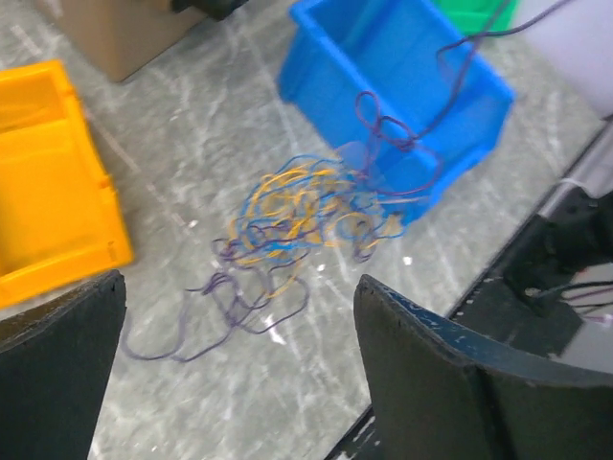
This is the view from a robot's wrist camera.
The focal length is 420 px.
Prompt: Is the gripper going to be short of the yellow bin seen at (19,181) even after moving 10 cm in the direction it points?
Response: yes

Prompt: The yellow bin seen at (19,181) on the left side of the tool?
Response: yes

